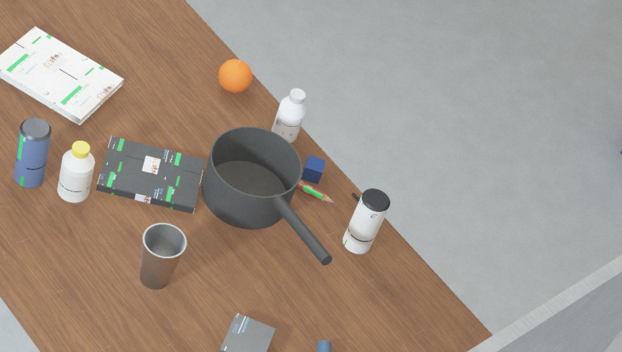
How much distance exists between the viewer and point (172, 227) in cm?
215.5

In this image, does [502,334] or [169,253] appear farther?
[169,253]

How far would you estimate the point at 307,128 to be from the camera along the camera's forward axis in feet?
12.388

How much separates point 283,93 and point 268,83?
54 mm

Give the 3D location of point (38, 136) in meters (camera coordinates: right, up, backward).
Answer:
(-0.460, 0.068, -2.170)

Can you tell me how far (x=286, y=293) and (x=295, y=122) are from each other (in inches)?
14.42

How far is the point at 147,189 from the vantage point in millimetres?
2308

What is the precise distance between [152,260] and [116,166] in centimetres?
27.5

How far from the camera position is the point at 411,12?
425.3 centimetres

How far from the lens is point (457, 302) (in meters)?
2.341

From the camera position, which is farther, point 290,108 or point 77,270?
point 290,108

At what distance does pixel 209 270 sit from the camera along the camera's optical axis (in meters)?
2.246

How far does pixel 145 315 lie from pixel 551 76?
2.392 meters

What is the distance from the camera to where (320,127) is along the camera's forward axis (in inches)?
149.28

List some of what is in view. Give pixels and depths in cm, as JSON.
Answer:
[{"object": "bottle", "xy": [290, 115], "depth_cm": 243.6}, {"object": "pot", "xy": [256, 174], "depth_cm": 241.5}]

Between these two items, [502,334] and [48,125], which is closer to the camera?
[502,334]

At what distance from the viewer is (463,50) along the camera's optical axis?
4189mm

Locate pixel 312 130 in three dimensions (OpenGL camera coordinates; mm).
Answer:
(5, 135, -3777)
